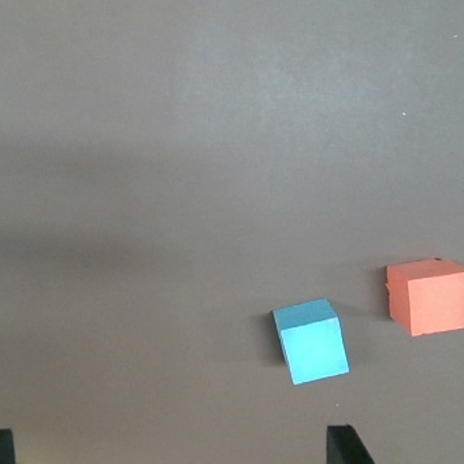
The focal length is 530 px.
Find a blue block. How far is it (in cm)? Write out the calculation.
Location: (308, 327)
Endpoints: (302, 303), (321, 379)
Apparent size = sqrt((321 - 302)^2 + (379 - 303)^2) = 78 px
True size: about 8.0 cm
Distance from the camera = focal length * true size / apparent size = 530 * 8.0 / 78 = 54.4 cm
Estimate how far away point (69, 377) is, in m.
0.592
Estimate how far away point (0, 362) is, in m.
0.586
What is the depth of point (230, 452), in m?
0.616
